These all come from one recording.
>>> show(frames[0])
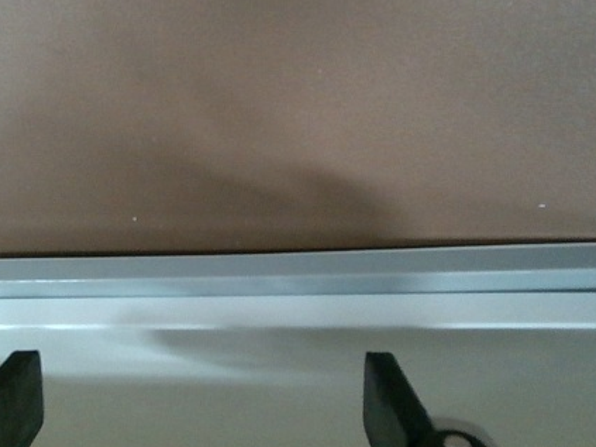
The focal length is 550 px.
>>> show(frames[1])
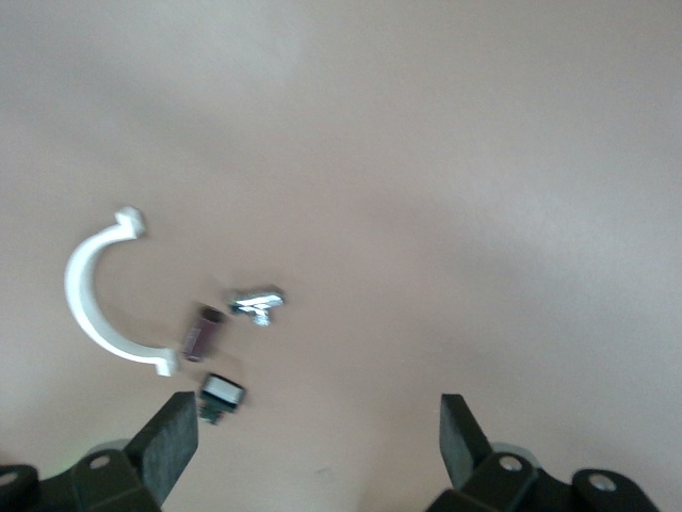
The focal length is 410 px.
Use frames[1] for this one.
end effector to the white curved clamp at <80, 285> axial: 11.9 in
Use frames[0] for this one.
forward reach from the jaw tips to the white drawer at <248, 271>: 0.4 in
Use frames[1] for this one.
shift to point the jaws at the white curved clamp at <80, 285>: 11.4 in left / 0.3 in up
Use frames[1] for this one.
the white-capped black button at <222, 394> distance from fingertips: 14.5 in
